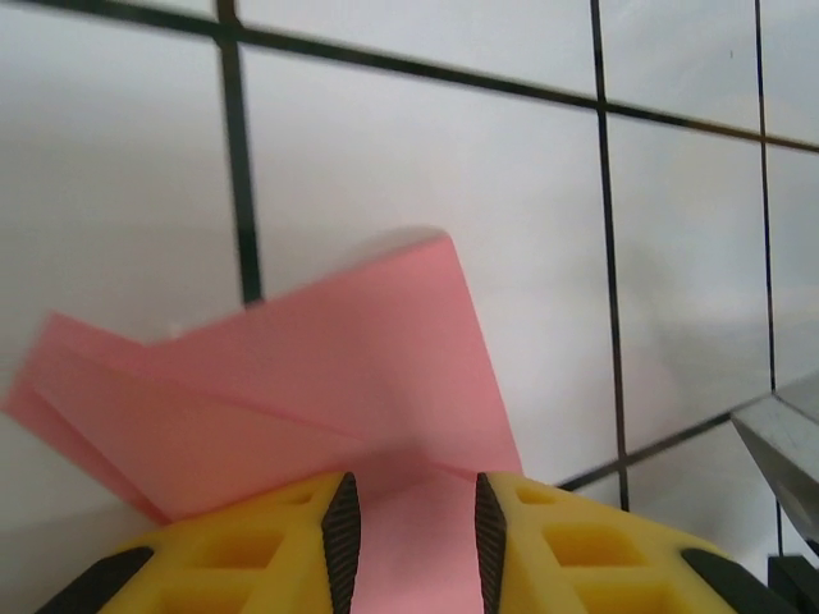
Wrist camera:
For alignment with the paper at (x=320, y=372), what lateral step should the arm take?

Left 17 mm

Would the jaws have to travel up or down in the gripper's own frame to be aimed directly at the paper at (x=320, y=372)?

Up

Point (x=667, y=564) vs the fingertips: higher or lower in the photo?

Lower

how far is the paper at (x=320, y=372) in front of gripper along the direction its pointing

9 mm

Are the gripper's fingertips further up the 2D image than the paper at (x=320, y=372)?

No

